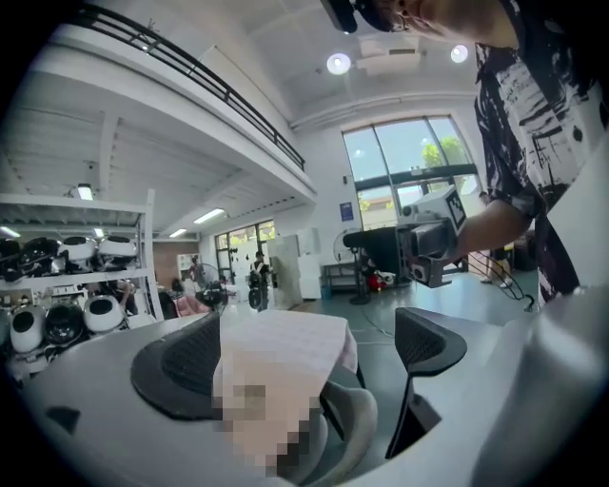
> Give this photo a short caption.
Fisheye view of a bright workshop
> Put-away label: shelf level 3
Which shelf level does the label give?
Level 3
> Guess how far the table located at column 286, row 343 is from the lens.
approximately 2.0 ft
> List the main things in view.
There are people, chairs, a cloth-covered table, shelves of rounded black and white objects, large windows, ceiling lights and an upper-level railing.
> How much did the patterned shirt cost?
The photo can't show its price.
